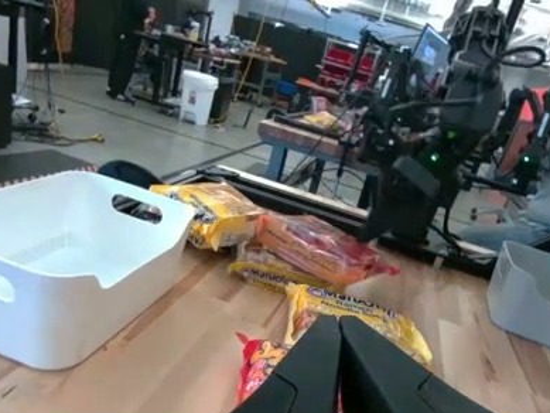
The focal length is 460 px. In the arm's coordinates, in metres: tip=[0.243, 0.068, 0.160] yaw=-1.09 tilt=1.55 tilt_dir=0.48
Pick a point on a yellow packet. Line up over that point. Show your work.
Yellow packet: at (228, 214)
Spot straight below the gripper: below the image
Error right in the image: about -0.074 m
Error up in the image: about 0.412 m
Image right, in the arm's axes = (cos(yaw), sin(yaw)) = (cos(-1.09), sin(-1.09)) = (0.462, -0.887)
Image up, in the arm's axes = (-sin(yaw), cos(yaw)) = (0.887, 0.462)
Move = error right * image right + error up * image up = -0.074 * (0.462, -0.887) + 0.412 * (0.887, 0.462) = (0.331, 0.256) m
New position = tip + move = (0.243, 0.068) + (0.331, 0.256) = (0.574, 0.324) m
Distance to move = sqrt(0.331^2 + 0.256^2) = 0.418 m
Lined up to begin with (within 0.02 m)? 0.418 >= 0.02, so no
